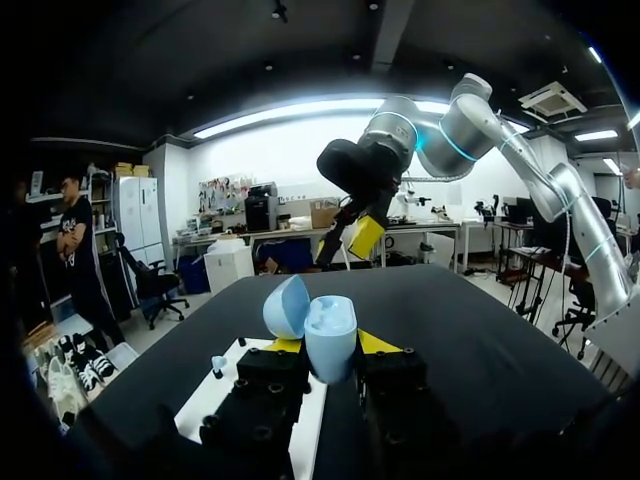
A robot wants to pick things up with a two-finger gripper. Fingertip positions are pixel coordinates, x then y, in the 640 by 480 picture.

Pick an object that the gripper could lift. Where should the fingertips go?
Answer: [[207, 376], [239, 370]]

